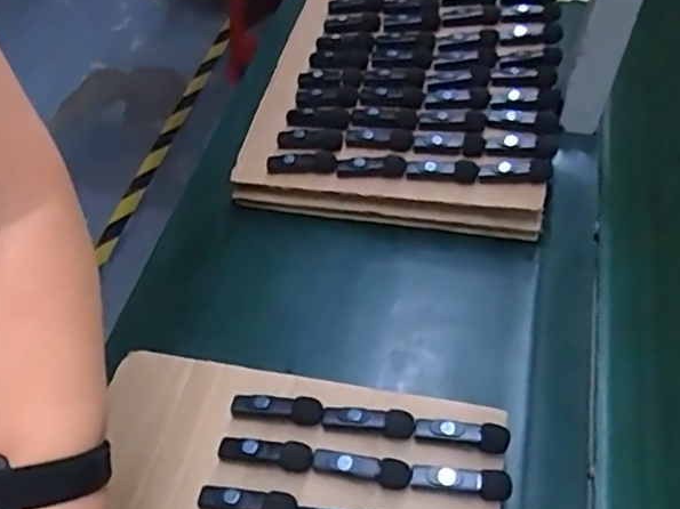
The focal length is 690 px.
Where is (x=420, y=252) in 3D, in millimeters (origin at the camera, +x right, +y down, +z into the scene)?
(75, -2, 650)

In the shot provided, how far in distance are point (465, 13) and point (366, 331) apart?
41.2cm

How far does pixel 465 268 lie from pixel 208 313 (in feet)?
0.803

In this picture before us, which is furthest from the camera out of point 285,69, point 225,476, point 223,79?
point 223,79

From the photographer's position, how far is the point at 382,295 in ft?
2.027

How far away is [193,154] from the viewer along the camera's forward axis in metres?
1.927

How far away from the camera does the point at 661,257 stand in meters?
0.653

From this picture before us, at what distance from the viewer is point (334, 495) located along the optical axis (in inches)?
18.35

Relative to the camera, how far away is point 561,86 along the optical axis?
27.05 inches

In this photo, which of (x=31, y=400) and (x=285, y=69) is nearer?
(x=31, y=400)

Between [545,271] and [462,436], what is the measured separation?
21.5cm

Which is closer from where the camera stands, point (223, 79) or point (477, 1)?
point (477, 1)

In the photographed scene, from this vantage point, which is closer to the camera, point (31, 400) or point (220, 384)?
point (31, 400)

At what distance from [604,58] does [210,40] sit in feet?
5.207

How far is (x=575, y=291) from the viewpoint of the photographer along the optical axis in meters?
0.601

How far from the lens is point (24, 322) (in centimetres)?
33.3

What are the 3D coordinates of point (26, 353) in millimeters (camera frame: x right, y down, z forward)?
(-152, 48, 337)

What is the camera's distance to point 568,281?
1.995 feet

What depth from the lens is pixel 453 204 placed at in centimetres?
63.3

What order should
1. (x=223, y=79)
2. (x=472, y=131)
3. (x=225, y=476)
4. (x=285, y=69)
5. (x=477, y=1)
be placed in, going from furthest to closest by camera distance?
(x=223, y=79) > (x=285, y=69) > (x=477, y=1) > (x=472, y=131) > (x=225, y=476)

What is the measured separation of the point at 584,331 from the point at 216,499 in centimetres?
32.7

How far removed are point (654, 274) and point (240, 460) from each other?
415 millimetres

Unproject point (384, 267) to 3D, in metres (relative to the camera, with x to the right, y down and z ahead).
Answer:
(0.041, 0.012, 0.638)
